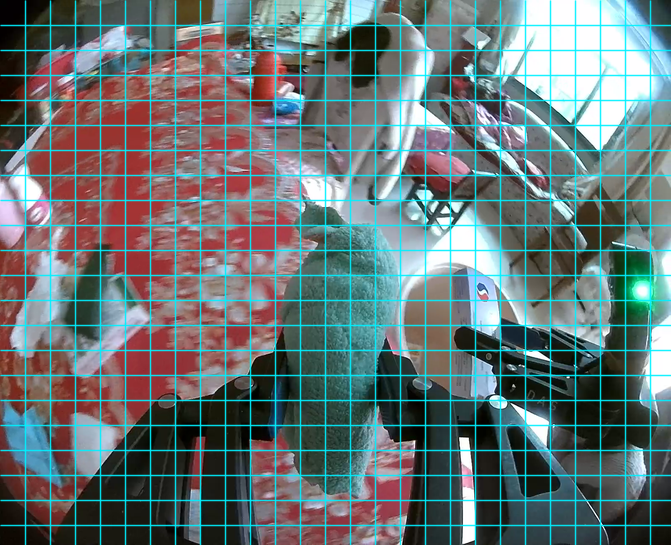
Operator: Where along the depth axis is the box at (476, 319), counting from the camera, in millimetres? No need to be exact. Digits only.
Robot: 182
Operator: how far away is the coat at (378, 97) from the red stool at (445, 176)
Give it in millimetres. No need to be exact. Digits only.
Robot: 822
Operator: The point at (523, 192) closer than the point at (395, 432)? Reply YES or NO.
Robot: NO.
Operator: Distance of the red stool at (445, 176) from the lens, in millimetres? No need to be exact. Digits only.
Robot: 1223
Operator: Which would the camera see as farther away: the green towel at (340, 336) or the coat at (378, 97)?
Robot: coat
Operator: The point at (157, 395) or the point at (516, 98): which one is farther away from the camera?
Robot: point at (516, 98)
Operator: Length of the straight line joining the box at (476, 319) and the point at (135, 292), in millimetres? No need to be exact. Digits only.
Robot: 323
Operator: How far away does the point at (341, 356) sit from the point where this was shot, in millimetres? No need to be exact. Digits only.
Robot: 86
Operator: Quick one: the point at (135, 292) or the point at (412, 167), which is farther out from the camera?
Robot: point at (412, 167)
